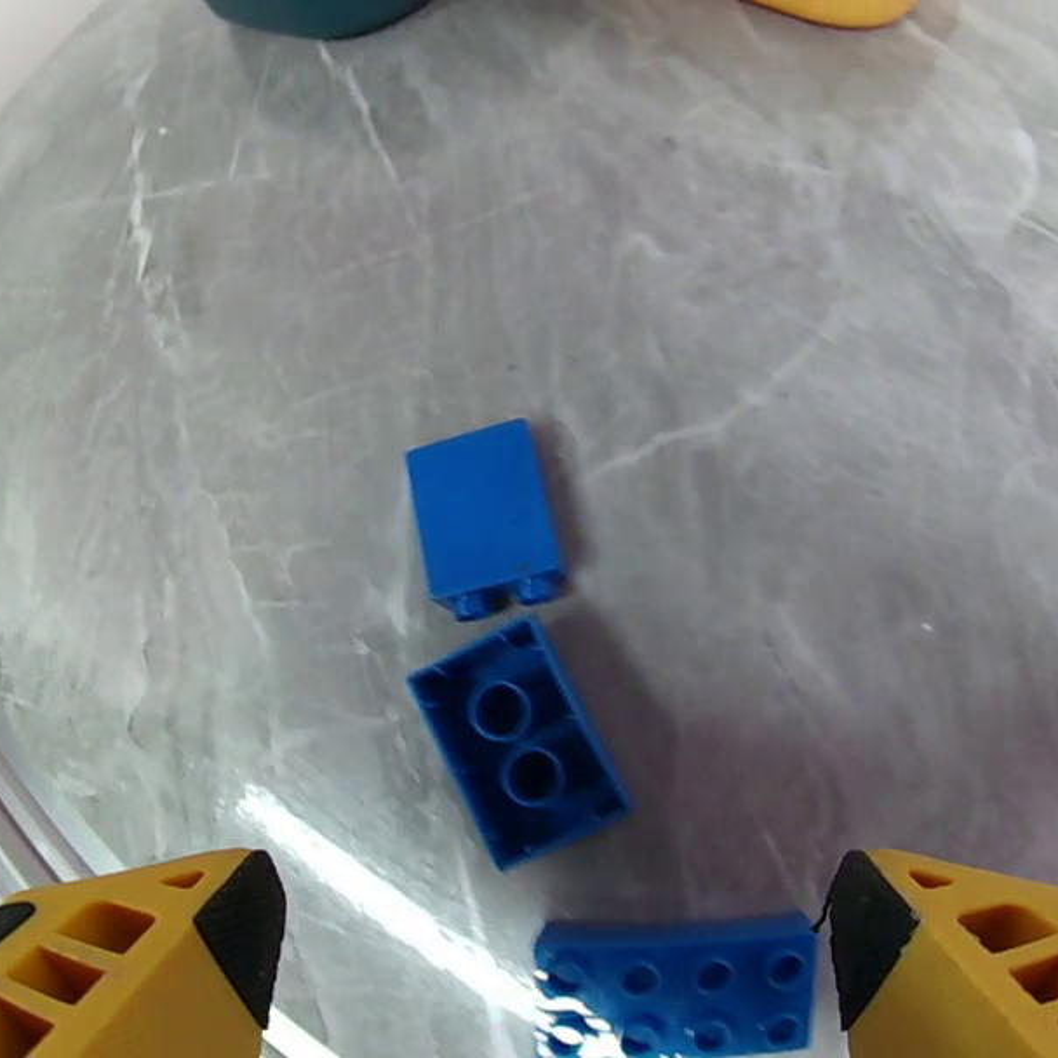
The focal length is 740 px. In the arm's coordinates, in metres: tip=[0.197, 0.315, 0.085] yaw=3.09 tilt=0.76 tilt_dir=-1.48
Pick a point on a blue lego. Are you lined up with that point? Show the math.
Blue lego: at (693, 985)
Spot straight below the gripper: (597, 839)
Error right in the image ≈ 0.021 m
Error up in the image ≈ -0.035 m
Image right, in the arm's axes = (cos(yaw), sin(yaw)) = (cos(3.09), sin(3.09)) = (-0.999, 0.052)
Image up, in the arm's axes = (-sin(yaw), cos(yaw)) = (-0.052, -0.999)
Move = error right × image right + error up × image up = 0.021 × (-0.999, 0.052) + (-0.035) × (-0.052, -0.999) = (-0.019, 0.036) m
Goal = tip + move = (0.197, 0.315) + (-0.019, 0.036) = (0.178, 0.351) m
Length of the move = √((-0.019)² + 0.036²) = 0.041 m
Lined up (within 0.02 m)? 0.041 ≥ 0.02, so no
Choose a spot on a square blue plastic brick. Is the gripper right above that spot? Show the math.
Square blue plastic brick: at (528, 763)
Spot straight below the gripper: (597, 839)
Error right in the image ≈ -0.015 m
Error up in the image ≈ 0.016 m
Image right, in the arm's axes = (cos(yaw), sin(yaw)) = (cos(3.09), sin(3.09)) = (-0.999, 0.052)
Image up, in the arm's axes = (-sin(yaw), cos(yaw)) = (-0.052, -0.999)
Move = error right × image right + error up × image up = -0.015 × (-0.999, 0.052) + 0.016 × (-0.052, -0.999) = (0.014, -0.017) m
Goal = tip + move = (0.197, 0.315) + (0.014, -0.017) = (0.211, 0.298) m
Length of the move = √(0.014² + (-0.017)²) = 0.022 m
Lined up (within 0.02 m)? 0.022 ≥ 0.02, so no
